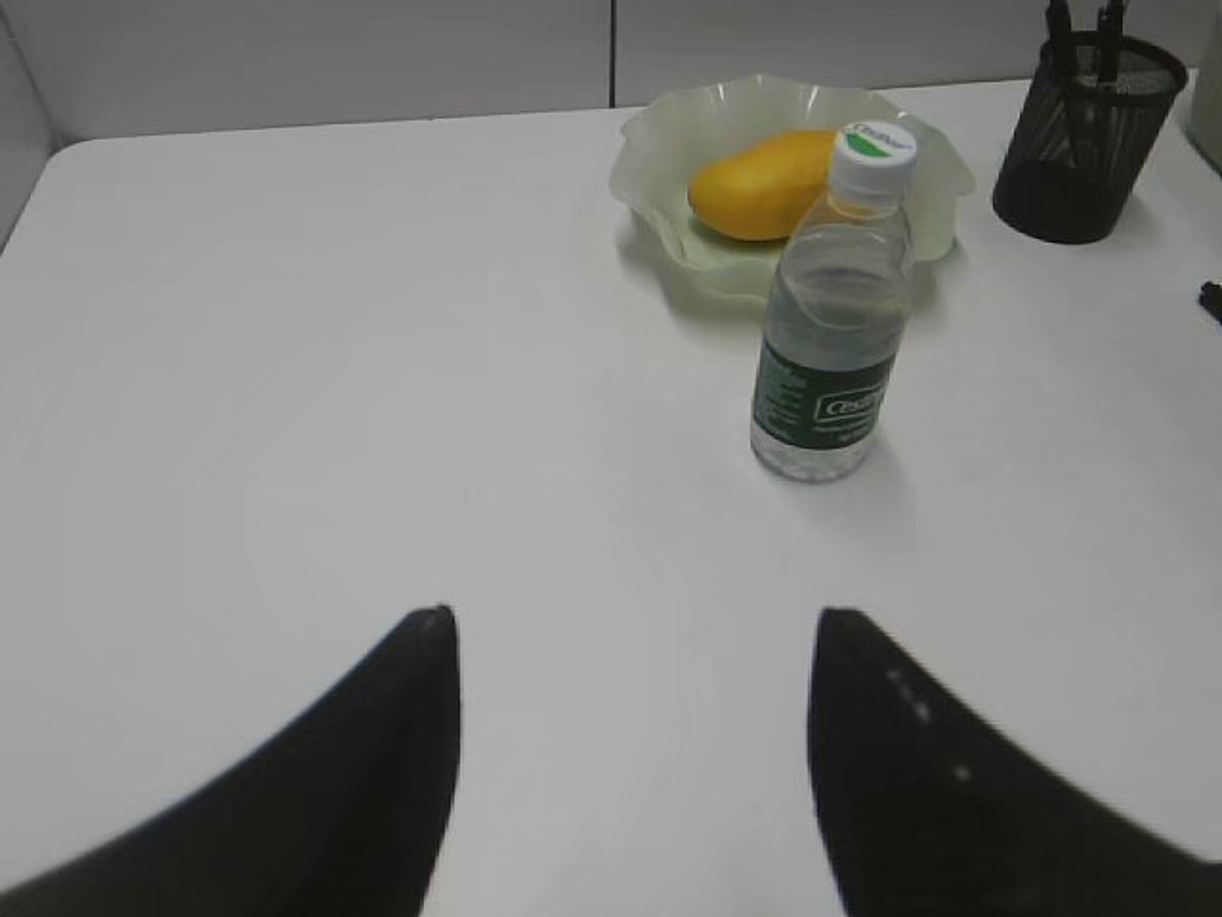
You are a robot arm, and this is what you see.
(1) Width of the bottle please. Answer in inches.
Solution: roughly 2.1in
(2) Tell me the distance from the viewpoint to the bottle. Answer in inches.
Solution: roughly 14.6in
